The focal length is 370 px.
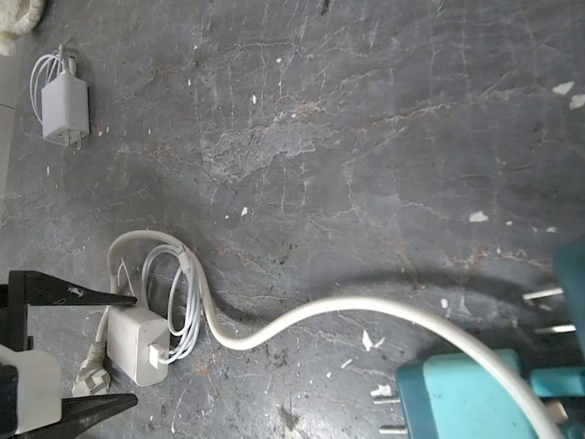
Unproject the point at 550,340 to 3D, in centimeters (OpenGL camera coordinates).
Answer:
(10.1, -4.5, -14.9)

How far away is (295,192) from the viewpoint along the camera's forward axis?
0.737 feet

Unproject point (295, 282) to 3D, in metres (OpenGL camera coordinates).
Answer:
(0.001, -0.036, -0.218)

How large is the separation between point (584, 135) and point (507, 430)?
4.23 inches

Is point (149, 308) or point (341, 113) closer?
point (341, 113)

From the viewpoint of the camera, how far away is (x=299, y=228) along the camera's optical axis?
220 mm

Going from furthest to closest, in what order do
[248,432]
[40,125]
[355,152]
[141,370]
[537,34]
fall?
[40,125] → [141,370] → [248,432] → [355,152] → [537,34]

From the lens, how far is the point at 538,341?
0.151 meters

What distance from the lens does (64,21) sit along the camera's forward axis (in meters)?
0.433

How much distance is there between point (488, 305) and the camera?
0.162m

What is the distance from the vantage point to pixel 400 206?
0.618 feet

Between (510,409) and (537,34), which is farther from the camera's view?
(537,34)

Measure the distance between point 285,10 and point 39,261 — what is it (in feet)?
1.326

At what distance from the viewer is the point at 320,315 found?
0.207 metres

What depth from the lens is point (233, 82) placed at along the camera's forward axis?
0.263 m

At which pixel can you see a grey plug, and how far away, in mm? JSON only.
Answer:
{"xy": [91, 374], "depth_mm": 308}

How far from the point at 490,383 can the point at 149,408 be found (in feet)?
0.859

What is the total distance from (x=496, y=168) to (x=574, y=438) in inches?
3.87
